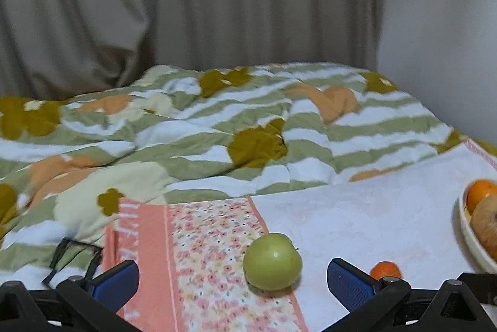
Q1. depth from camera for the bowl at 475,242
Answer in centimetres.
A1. approx. 25.0 centimetres

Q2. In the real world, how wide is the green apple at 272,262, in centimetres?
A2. approx. 5.5 centimetres

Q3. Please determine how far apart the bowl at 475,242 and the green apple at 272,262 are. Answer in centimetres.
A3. approx. 24.5 centimetres

